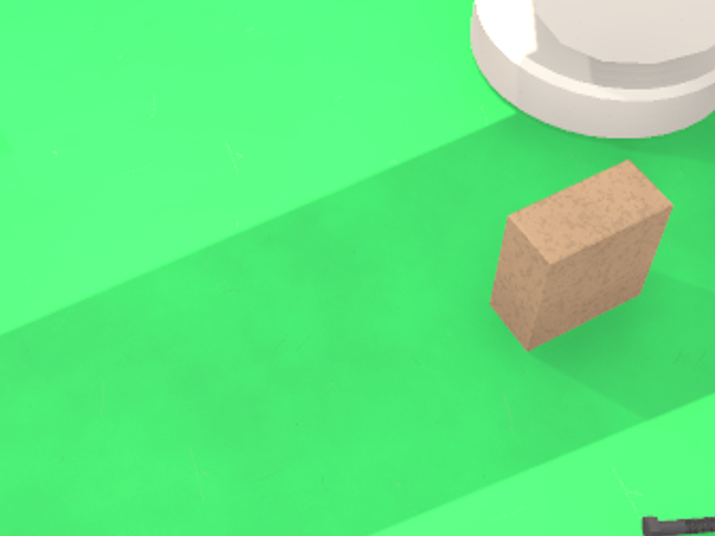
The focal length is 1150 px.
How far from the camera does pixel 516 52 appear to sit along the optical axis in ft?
1.882

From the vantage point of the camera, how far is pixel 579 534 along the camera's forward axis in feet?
1.528

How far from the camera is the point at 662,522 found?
0.463 m

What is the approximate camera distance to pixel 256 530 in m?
0.461
